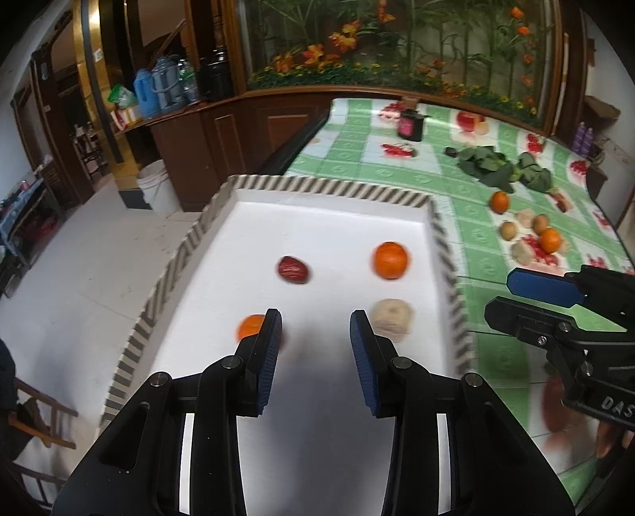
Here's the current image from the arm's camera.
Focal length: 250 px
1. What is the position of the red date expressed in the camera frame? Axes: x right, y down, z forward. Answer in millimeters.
-18, 9, 197
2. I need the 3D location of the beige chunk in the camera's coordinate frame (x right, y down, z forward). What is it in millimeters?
52, 42, 155
